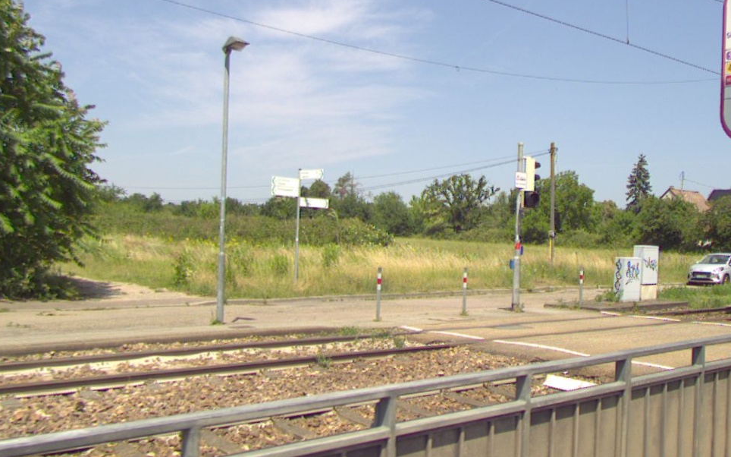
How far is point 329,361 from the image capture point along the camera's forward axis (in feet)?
31.8

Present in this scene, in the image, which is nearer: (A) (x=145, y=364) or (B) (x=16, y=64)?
(A) (x=145, y=364)

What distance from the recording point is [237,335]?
11.3 metres

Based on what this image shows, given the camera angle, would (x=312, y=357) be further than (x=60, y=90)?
No

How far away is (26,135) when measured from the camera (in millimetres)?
16651

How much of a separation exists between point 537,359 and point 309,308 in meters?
9.03

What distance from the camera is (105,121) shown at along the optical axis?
17659 millimetres

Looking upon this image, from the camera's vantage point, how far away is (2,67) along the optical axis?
1721cm

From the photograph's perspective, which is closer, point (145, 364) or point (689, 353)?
point (145, 364)

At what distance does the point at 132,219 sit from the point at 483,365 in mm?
62011

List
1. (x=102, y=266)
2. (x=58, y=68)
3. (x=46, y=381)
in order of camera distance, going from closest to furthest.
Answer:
1. (x=46, y=381)
2. (x=58, y=68)
3. (x=102, y=266)

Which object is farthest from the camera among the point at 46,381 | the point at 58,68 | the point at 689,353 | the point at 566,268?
the point at 566,268

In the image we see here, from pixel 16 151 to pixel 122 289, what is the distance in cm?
538

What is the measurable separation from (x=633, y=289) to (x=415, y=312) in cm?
636

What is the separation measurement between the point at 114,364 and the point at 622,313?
11.6 metres

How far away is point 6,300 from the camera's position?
55.8 feet

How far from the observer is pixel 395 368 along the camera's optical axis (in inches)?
380

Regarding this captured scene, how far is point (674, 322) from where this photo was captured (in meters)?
15.4

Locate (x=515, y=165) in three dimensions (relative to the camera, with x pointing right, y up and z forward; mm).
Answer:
(3301, 1323, 16460)

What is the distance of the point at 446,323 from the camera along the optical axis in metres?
13.9

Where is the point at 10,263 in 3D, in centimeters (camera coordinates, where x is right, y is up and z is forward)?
(-807, -76, 1738)

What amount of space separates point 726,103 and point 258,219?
48.9m

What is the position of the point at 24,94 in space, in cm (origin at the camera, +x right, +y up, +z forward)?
(-771, 292, 1736)
